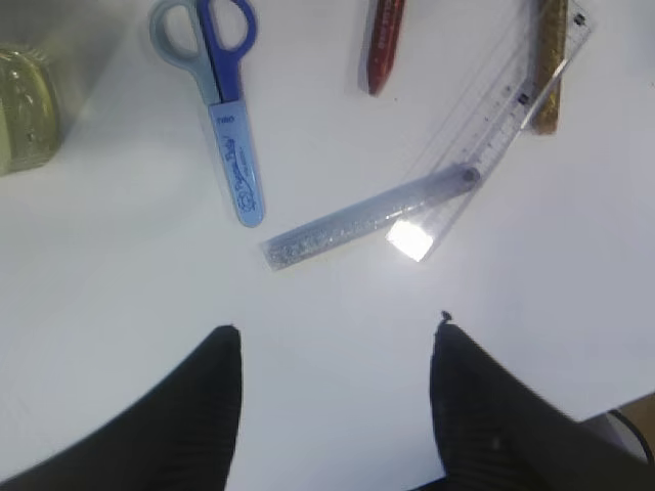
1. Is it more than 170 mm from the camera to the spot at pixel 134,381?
yes
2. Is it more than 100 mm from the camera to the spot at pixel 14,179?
yes
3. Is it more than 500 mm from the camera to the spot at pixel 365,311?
no
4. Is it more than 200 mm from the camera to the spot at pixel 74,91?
yes
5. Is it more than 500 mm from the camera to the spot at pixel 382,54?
no
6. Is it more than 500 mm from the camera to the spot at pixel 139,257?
no
